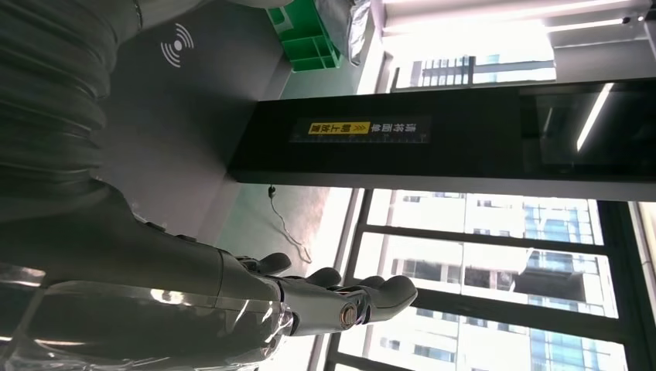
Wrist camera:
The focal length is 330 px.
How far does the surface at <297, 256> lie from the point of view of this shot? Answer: approximately 78.7 centimetres
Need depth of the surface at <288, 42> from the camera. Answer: approximately 65.1 centimetres
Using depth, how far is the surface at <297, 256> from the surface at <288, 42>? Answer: approximately 46.7 centimetres
